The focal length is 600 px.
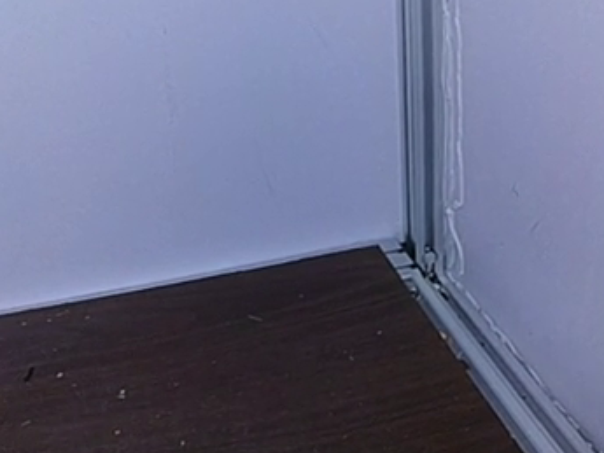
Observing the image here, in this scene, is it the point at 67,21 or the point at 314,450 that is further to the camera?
the point at 67,21

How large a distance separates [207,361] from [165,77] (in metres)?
0.219

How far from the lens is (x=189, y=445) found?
12.89 inches

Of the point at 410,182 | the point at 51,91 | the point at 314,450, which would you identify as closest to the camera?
the point at 314,450

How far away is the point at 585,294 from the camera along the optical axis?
0.324 meters

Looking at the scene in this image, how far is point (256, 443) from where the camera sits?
1.067 ft

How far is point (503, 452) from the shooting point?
29.3cm

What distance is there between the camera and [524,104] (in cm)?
36.1

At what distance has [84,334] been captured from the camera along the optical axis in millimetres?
440

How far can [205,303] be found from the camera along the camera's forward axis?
18.24 inches

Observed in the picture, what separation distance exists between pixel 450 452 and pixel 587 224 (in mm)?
151

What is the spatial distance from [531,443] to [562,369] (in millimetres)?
84

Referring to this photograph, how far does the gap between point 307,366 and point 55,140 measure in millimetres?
270

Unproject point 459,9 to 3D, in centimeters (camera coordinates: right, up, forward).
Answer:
(11.6, 16.6, 42.1)

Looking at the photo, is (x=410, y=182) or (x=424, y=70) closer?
(x=424, y=70)

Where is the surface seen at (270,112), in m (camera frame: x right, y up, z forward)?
(-0.027, 0.093, 0.482)

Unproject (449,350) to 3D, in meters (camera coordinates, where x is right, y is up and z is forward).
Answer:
(0.096, -0.083, 0.378)

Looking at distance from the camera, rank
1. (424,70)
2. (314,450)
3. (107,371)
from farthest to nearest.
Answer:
1. (424,70)
2. (107,371)
3. (314,450)

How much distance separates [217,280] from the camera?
0.494 m

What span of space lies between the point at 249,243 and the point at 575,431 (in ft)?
1.016

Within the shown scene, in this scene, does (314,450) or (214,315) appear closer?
(314,450)

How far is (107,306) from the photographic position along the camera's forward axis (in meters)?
0.473

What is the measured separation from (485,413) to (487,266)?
15.9 centimetres
